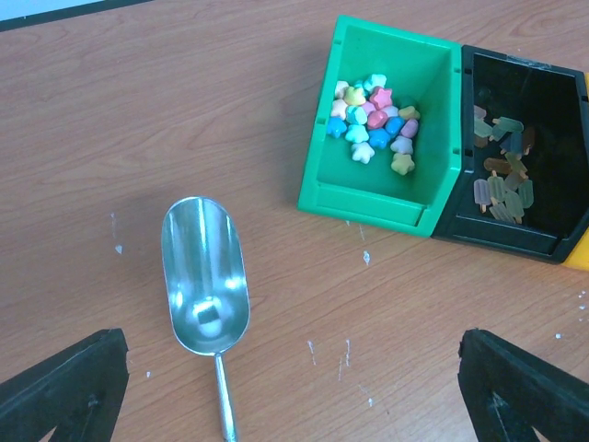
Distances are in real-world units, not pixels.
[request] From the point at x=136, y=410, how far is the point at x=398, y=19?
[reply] roughly 50.7 cm
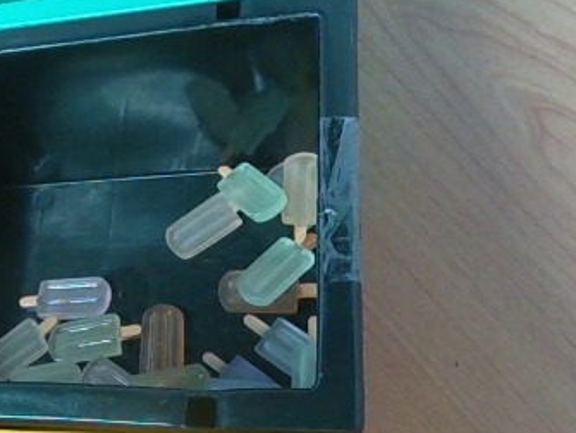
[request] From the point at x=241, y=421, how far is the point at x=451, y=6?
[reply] roughly 20.2 cm
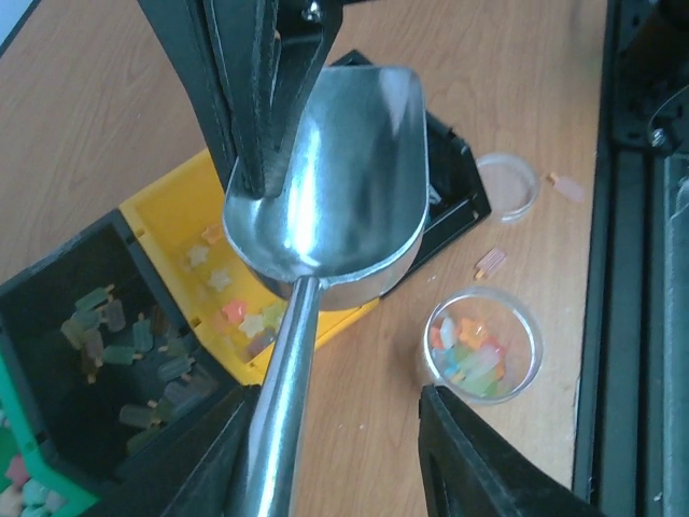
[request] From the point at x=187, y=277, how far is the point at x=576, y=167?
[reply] roughly 36.3 cm
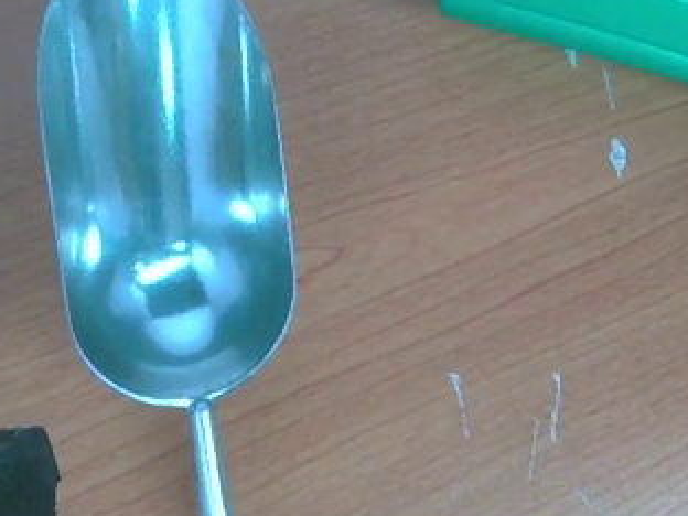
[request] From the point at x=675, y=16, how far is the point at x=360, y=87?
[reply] roughly 10.2 cm
